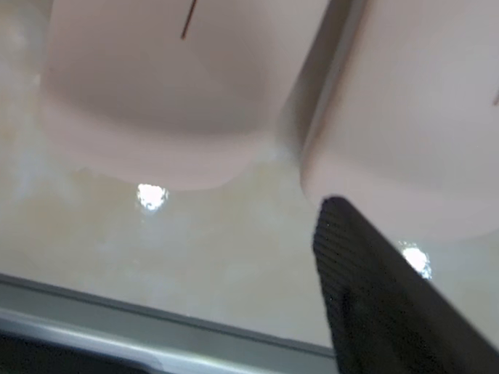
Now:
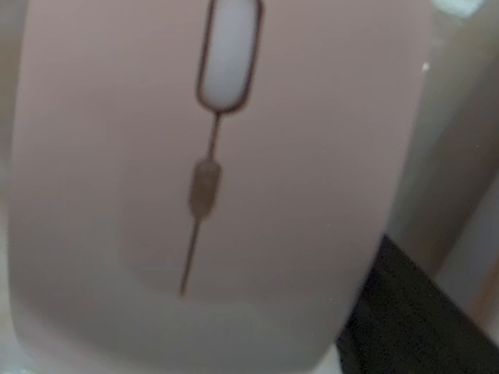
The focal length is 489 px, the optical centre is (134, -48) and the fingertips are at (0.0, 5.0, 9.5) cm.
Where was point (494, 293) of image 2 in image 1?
[358, 2]
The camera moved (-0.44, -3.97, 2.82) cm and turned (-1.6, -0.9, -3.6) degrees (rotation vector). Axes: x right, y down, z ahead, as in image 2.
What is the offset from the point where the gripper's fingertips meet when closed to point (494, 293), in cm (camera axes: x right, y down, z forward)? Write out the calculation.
Match in image 1: (358, 2)
Lens distortion: small
Corrected for the turn = (358, 2) rotated by (1.6, 0.9, 3.6) degrees = (364, 3)
Parallax in y = 3 - 293 = -290 px
Pixels from centre = 3 - (-48) = 51 px
Depth = (focal length * move down - pixels from centre * move ahead) / parallax = (489 * (-3.97) - 51 * 2.82) / (-290) = (-1941.33 - 143.82) / (-290) = -2085.15 / (-290) = 7.2 cm
Right of the camera: about 5.3 cm
Down from the camera: about 4.7 cm
From the fingertips = (right, down, depth) - fingertips = (5.3, 4.7, 7.2) - (0.0, 5.0, 9.5) = (5.3, -0.3, -2.3) cm
Between the fingers? no
